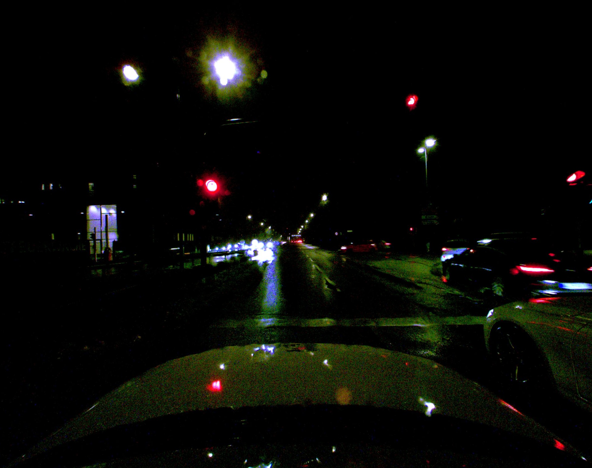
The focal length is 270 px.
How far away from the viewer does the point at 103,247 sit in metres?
34.3

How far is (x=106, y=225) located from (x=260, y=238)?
20.0 metres

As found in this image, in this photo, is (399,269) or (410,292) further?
(399,269)

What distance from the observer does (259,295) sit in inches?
303

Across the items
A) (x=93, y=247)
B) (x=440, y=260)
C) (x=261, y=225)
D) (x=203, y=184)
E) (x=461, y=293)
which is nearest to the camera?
(x=461, y=293)

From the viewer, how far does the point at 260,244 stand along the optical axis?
164 ft

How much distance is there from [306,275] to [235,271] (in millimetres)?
3178

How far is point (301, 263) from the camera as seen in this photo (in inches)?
701

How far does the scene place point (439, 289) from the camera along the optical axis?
8.14 metres

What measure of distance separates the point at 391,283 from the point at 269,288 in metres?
4.33

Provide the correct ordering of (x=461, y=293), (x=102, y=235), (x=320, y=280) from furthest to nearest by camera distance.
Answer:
(x=102, y=235), (x=320, y=280), (x=461, y=293)

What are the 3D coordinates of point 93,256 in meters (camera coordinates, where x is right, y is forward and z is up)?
(-20.23, 26.71, -2.22)

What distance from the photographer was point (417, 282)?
31.8 feet

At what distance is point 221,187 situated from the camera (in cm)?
891

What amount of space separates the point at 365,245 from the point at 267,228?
18.6 metres

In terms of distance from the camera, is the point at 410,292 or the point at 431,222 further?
the point at 431,222

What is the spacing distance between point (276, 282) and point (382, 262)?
994 cm

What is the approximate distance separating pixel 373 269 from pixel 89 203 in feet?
153

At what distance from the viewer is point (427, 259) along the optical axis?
19159mm

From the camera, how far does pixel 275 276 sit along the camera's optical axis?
12.0 metres

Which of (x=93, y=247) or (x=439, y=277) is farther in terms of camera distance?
(x=93, y=247)

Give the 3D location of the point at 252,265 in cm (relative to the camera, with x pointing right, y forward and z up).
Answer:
(-234, 1468, -171)

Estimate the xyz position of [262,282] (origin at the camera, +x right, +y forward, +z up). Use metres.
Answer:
(-1.29, 10.22, -1.84)
